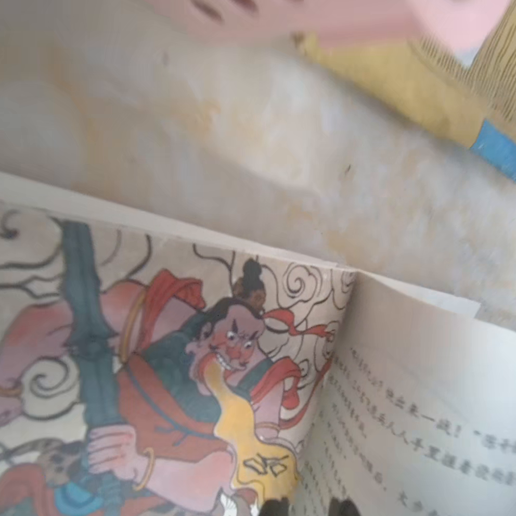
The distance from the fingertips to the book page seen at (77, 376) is 0.076m.
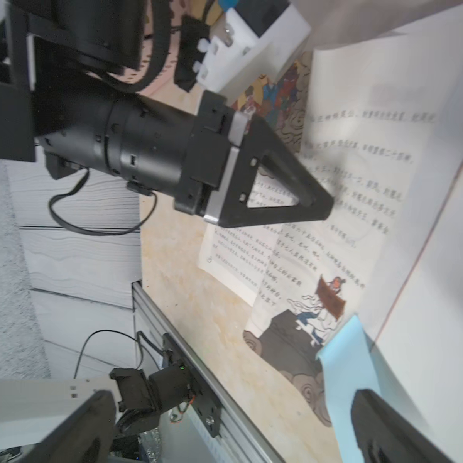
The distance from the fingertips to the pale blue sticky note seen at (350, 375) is 0.139m.
